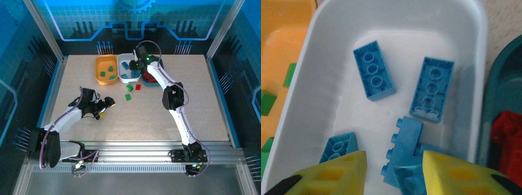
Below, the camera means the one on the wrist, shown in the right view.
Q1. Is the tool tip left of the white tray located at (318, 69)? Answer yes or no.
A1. No

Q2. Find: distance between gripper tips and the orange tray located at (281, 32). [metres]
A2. 0.281

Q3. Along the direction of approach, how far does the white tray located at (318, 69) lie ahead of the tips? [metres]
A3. 0.101

